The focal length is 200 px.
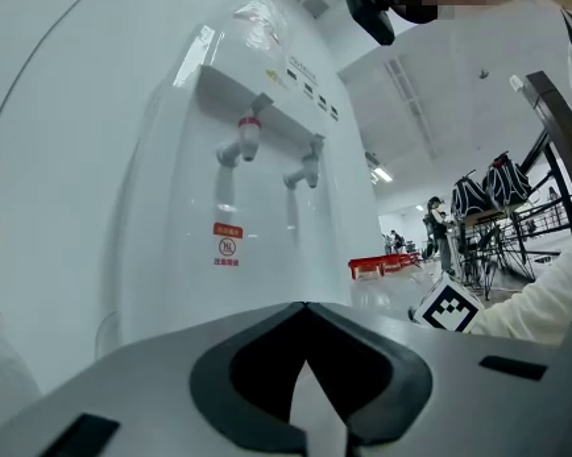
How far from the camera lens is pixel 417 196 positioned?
5.09 metres

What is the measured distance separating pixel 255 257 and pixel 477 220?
209.1cm

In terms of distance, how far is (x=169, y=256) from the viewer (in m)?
0.16

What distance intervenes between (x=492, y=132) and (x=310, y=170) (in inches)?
262.49

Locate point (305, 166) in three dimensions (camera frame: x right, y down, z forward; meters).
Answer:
(0.027, -0.091, 0.280)

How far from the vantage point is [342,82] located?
4.947ft

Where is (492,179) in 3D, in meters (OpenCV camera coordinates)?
(1.773, -0.375, 1.151)

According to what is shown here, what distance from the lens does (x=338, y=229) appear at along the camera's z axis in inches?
13.06

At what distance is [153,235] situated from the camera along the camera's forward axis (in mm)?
136

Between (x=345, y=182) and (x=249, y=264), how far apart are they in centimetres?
94.7

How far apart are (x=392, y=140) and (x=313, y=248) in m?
5.15

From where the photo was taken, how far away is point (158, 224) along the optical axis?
0.459 ft

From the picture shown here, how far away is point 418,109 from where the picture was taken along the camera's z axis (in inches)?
123.86

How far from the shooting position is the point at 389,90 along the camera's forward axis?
107.85 inches

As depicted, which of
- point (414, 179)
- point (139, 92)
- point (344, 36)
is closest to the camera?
point (139, 92)

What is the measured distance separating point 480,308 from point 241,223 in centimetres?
29.5

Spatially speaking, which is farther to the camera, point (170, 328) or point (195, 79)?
point (195, 79)

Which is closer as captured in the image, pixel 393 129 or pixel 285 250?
pixel 285 250

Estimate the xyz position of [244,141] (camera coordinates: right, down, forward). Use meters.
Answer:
(-0.045, -0.090, 0.194)

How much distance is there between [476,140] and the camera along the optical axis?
3754mm

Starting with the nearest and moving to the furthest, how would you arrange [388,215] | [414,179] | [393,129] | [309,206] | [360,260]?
[309,206], [360,260], [393,129], [414,179], [388,215]

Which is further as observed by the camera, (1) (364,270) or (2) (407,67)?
(2) (407,67)

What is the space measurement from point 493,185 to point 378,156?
4.11 m
